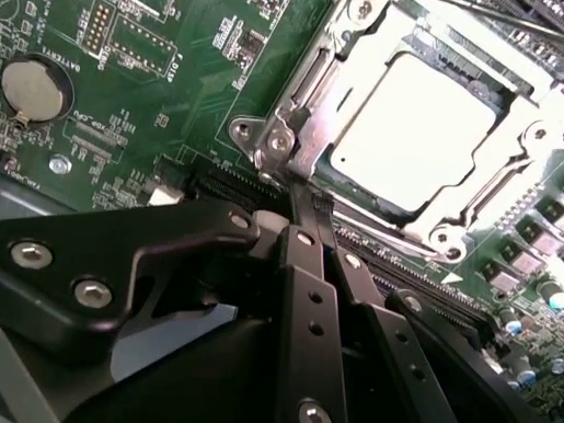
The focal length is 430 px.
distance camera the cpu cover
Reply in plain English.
Close to 14.0 cm.
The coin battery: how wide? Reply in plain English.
Maybe 2.3 cm.
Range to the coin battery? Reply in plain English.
Depth: 14.1 cm.
